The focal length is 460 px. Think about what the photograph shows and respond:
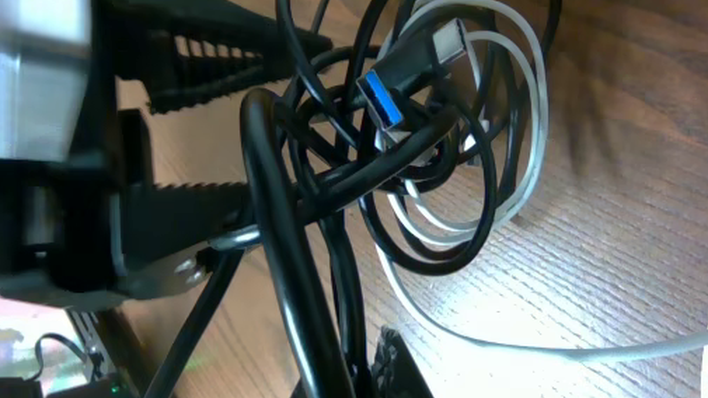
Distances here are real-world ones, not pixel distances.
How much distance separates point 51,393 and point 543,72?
0.491 m

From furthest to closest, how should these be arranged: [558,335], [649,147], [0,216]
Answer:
[558,335], [649,147], [0,216]

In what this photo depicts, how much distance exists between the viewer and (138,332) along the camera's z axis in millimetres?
487

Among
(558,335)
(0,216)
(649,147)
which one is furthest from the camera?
(558,335)

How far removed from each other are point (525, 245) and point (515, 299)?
0.085ft

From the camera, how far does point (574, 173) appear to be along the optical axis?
0.199m

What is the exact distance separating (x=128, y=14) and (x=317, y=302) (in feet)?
0.362

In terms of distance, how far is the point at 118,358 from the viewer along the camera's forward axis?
0.469 m

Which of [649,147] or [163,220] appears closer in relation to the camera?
[163,220]

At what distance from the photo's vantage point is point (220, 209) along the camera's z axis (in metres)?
0.126

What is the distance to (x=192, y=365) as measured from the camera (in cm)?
41.1

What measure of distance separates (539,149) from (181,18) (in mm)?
145

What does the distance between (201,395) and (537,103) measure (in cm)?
36.9

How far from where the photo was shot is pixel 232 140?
0.369 metres

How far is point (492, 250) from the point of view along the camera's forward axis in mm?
222

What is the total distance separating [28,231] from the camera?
11.0 centimetres

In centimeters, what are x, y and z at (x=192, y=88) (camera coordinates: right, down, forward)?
(-5.9, -4.0, 16.7)

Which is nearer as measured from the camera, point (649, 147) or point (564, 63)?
point (649, 147)

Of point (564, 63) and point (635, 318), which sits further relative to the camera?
point (564, 63)

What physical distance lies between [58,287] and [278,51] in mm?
101

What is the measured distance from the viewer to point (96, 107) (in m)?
0.118

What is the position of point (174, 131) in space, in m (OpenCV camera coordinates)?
(-0.171, -0.065, 0.433)

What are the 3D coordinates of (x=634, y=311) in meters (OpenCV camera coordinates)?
(0.113, 0.046, 0.182)
